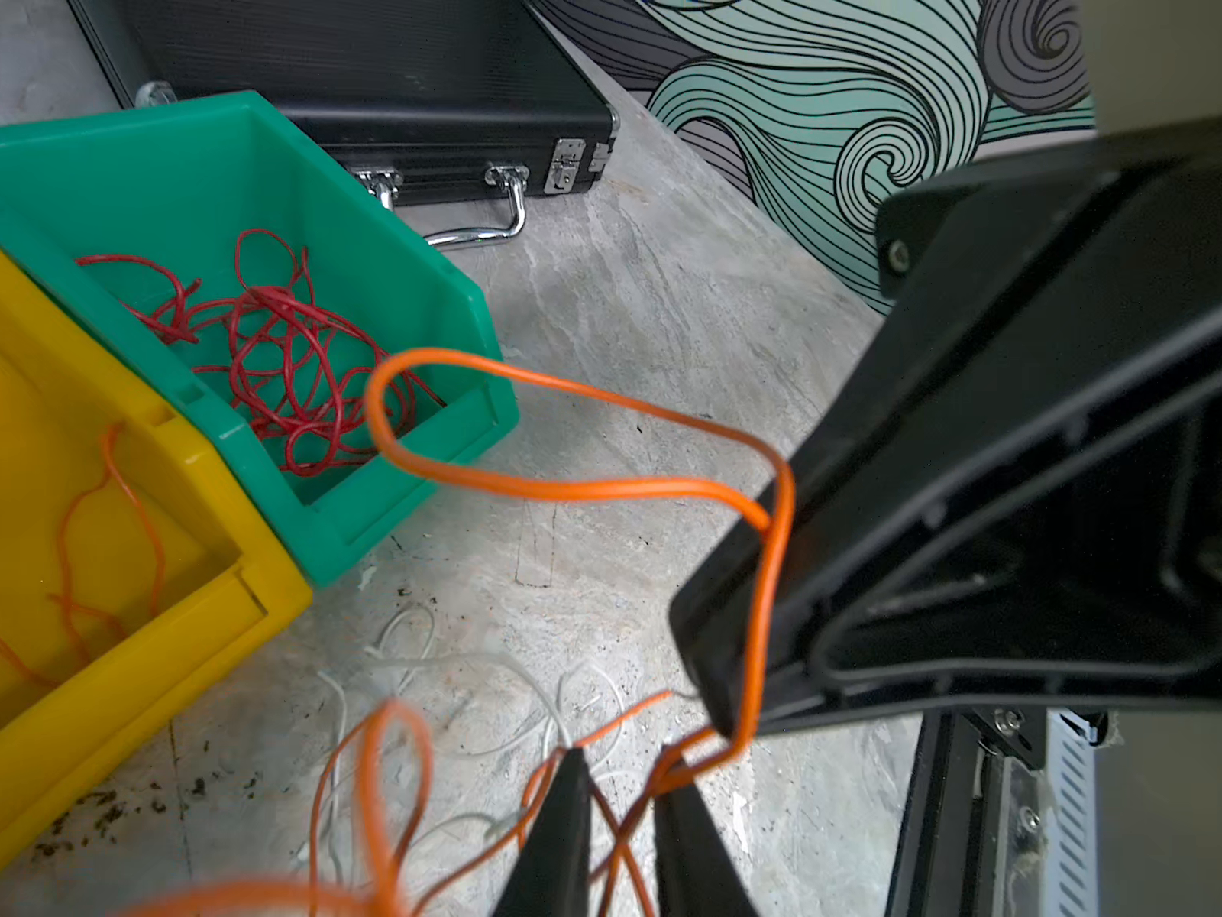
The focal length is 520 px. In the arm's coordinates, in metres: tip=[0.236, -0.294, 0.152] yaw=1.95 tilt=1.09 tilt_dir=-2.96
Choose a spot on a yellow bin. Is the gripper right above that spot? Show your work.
Yellow bin: pixel (12, 393)
Going straight down, the gripper lands at: (615, 769)
Offset right in the image ≈ -0.211 m
Offset up in the image ≈ 0.132 m
Image right, in the arm's axes = (cos(yaw), sin(yaw)) = (cos(1.95), sin(1.95)) = (-0.370, 0.929)
Image up, in the arm's axes = (-sin(yaw), cos(yaw)) = (-0.929, -0.370)
Move = offset right · image right + offset up · image up = -0.211 · (-0.370, 0.929) + 0.132 · (-0.929, -0.370) = (-0.045, -0.245) m
Target = tip + move = (0.236, -0.294) + (-0.045, -0.245) = (0.191, -0.539) m
Distance to move = √((-0.045)² + (-0.245)²) = 0.249 m
Lined up (within 0.02 m)? 0.249 ≥ 0.02, so no
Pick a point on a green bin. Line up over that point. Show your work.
Green bin: pixel (154, 183)
Going straight down, the gripper lands at: (615, 769)
Offset right in the image ≈ -0.180 m
Offset up in the image ≈ 0.211 m
Image right, in the arm's axes = (cos(yaw), sin(yaw)) = (cos(1.95), sin(1.95)) = (-0.370, 0.929)
Image up, in the arm's axes = (-sin(yaw), cos(yaw)) = (-0.929, -0.370)
Move = offset right · image right + offset up · image up = -0.180 · (-0.370, 0.929) + 0.211 · (-0.929, -0.370) = (-0.129, -0.245) m
Target = tip + move = (0.236, -0.294) + (-0.129, -0.245) = (0.107, -0.539) m
Distance to move = √((-0.129)² + (-0.245)²) = 0.277 m
Lined up to begin with (within 0.02 m)? 0.277 ≥ 0.02, so no
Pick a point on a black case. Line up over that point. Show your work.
Black case: pixel (434, 90)
Going straight down, the gripper lands at: (615, 769)
Offset right in the image ≈ -0.092 m
Offset up in the image ≈ 0.353 m
Image right, in the arm's axes = (cos(yaw), sin(yaw)) = (cos(1.95), sin(1.95)) = (-0.370, 0.929)
Image up, in the arm's axes = (-sin(yaw), cos(yaw)) = (-0.929, -0.370)
Move = offset right · image right + offset up · image up = -0.092 · (-0.370, 0.929) + 0.353 · (-0.929, -0.370) = (-0.294, -0.216) m
Target = tip + move = (0.236, -0.294) + (-0.294, -0.216) = (-0.058, -0.510) m
Distance to move = √((-0.294)² + (-0.216)²) = 0.365 m
Lined up to begin with (within 0.02 m)? 0.365 ≥ 0.02, so no
